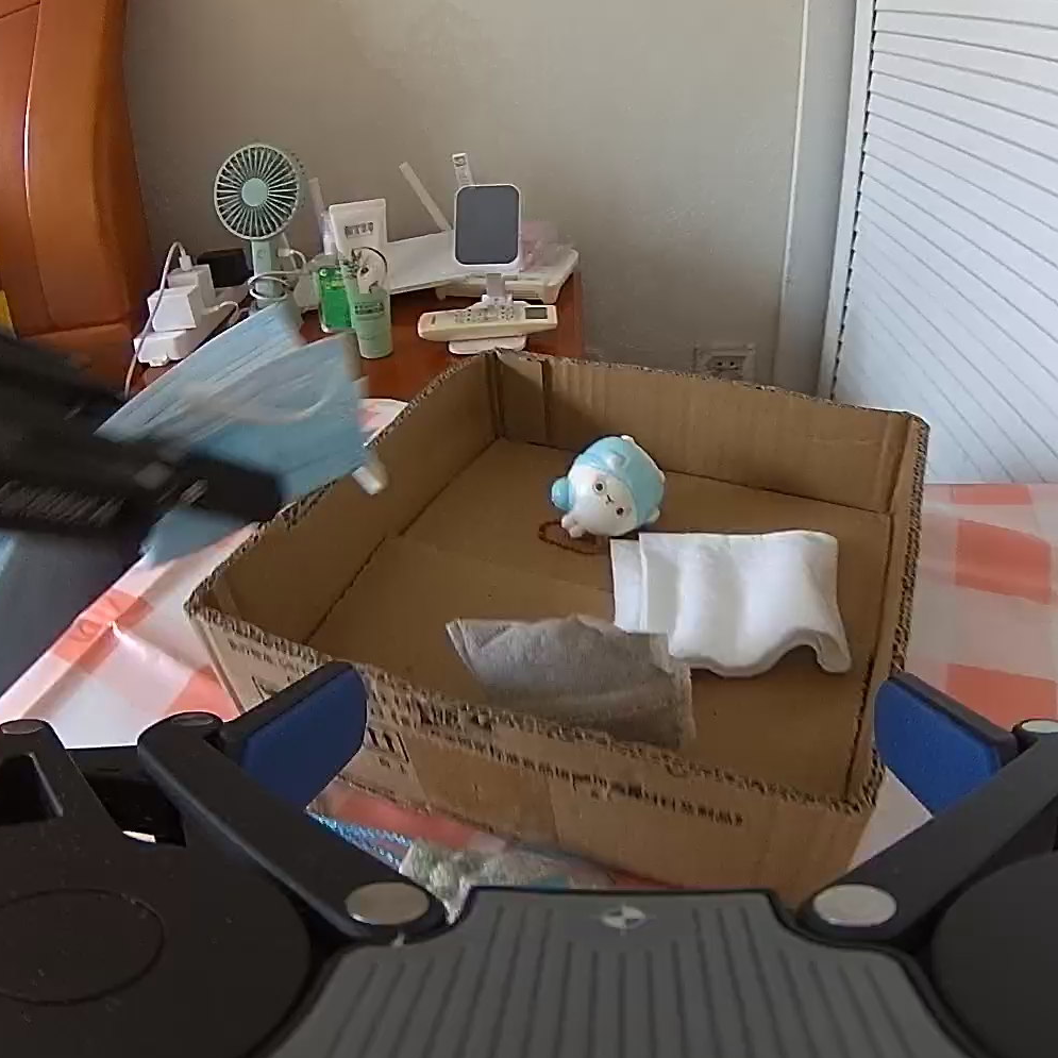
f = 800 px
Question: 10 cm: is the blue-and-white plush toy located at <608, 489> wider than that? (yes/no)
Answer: No

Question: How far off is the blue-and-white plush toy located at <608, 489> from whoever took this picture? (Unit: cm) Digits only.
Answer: 37.2

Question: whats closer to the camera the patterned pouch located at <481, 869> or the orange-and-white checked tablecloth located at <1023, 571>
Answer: patterned pouch

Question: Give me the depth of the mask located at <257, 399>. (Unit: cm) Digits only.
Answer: 20.6

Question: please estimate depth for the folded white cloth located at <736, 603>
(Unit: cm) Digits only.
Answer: 34.1

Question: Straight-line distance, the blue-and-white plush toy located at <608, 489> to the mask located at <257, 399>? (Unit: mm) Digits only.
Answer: 193

